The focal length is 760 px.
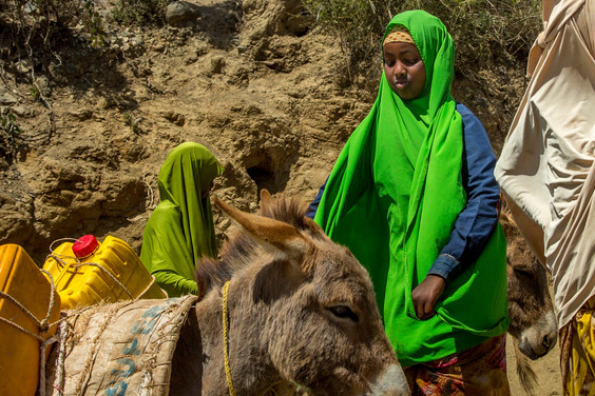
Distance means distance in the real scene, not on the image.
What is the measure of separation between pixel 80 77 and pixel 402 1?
3.94 m

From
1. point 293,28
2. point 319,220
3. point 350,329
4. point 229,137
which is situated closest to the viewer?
point 350,329

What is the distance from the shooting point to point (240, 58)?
934 centimetres

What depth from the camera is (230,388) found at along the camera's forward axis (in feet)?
9.62

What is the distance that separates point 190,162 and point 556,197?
2.53 meters

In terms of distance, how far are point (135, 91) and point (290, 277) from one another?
603 cm

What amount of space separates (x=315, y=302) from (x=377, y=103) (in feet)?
4.56

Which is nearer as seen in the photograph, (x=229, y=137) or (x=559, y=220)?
(x=559, y=220)

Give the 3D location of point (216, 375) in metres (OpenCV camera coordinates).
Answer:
(-0.31, 0.69, 2.98)

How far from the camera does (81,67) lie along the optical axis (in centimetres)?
850

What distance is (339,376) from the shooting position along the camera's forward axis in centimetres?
288

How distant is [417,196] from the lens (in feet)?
11.5

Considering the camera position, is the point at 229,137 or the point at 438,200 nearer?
the point at 438,200

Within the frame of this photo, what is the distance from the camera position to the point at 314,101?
9.08 metres

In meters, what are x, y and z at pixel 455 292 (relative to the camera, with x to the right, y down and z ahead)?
(0.68, 0.41, 3.29)

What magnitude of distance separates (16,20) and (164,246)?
4.75m

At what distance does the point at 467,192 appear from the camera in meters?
3.49

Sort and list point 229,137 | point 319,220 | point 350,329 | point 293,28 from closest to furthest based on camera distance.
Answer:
point 350,329
point 319,220
point 229,137
point 293,28

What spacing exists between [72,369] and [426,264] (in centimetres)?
154

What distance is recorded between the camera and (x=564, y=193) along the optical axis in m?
3.06

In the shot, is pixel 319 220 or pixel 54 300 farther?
pixel 319 220

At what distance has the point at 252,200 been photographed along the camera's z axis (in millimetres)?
8067

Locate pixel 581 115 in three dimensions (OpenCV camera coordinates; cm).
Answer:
(115, -34, 307)
